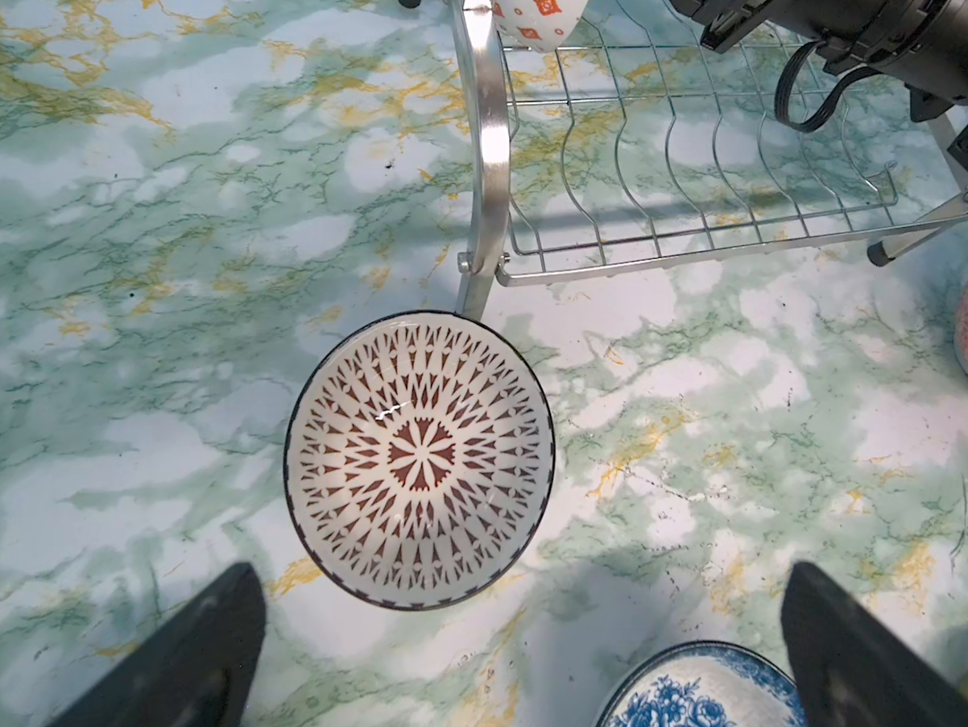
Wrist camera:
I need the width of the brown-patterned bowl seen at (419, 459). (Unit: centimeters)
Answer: about 11.6 cm
